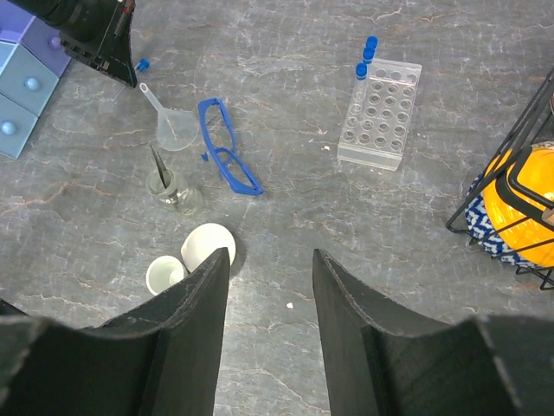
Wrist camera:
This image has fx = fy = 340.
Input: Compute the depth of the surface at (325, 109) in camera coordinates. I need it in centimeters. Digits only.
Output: 45.8
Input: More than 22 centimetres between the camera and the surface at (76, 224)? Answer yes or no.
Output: Yes
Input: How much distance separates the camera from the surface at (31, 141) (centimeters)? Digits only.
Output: 51.0
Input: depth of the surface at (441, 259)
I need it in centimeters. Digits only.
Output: 38.2
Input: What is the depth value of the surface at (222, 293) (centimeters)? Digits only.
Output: 12.5
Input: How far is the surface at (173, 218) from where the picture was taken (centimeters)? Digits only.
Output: 44.1
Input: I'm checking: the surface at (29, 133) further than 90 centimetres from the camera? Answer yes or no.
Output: No
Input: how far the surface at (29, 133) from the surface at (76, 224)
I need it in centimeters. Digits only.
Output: 17.9
